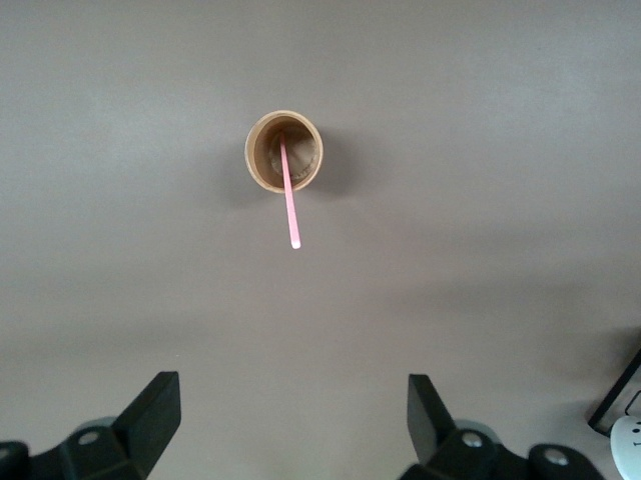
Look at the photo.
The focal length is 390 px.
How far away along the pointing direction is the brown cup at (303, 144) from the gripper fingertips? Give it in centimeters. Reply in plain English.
Along the tool axis, the brown cup at (303, 144) sits beyond the tool tip by 36.4cm.
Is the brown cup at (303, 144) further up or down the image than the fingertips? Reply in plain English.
The brown cup at (303, 144) is further up in the image.
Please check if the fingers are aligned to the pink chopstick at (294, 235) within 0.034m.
no
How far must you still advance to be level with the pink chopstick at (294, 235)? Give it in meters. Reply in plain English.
For the fingertips to be even with the pink chopstick at (294, 235), the arm must advance 0.187m.
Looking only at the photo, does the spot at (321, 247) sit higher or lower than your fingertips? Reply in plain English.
In the photo, the spot at (321, 247) appears higher than the fingertips.
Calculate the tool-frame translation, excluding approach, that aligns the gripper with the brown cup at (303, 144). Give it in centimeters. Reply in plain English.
To center the brown cup at (303, 144) on the tool axis, the gripper moves 1.1cm left and 14.6cm up.
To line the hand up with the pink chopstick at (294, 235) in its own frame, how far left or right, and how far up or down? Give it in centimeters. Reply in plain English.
The alignment correction needed for the pink chopstick at (294, 235) in the end effector's frame is 1.2cm left and 4.4cm up.
